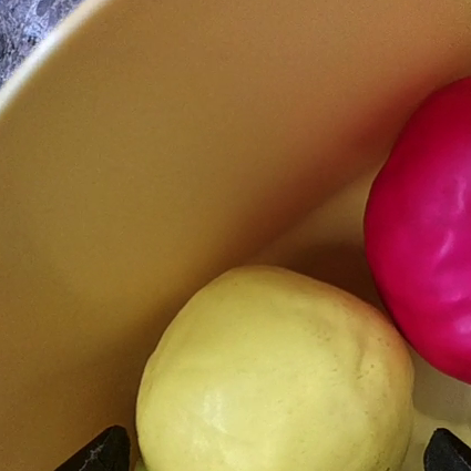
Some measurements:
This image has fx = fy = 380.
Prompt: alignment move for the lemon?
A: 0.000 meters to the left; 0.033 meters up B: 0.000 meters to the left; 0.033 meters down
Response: A

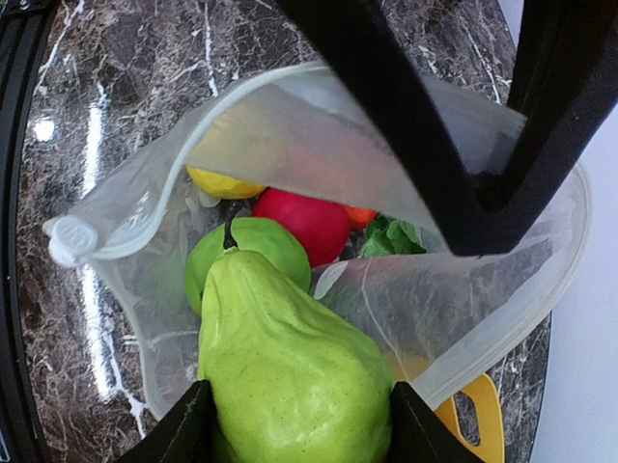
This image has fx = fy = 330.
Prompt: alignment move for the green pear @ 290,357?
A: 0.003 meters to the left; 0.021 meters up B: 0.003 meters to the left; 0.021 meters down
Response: A

